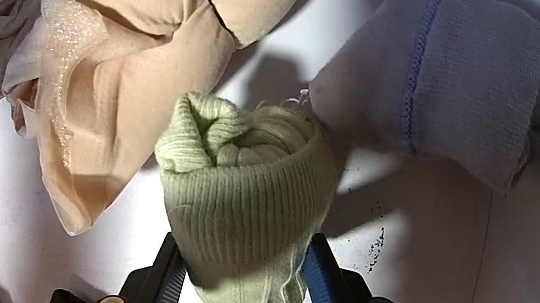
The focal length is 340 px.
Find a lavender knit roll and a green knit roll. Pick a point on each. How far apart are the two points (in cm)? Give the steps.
Lavender knit roll: at (442, 73), depth ≈ 8.8 cm
Green knit roll: at (247, 181), depth ≈ 9.0 cm
Difference in the image plane ≈ 6.8 cm
Depth difference = 9.0 - 8.8 = 0.2 cm
Straight-line distance = sqrt(difference in the image plane^2 + depth difference^2) = sqrt(6.8^2 + 0.2^2) = 6.8 cm
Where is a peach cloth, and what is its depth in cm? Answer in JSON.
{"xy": [132, 33], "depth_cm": 9.9}
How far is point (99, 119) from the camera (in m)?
0.113
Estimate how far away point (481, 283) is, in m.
0.131
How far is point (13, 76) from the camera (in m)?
0.111
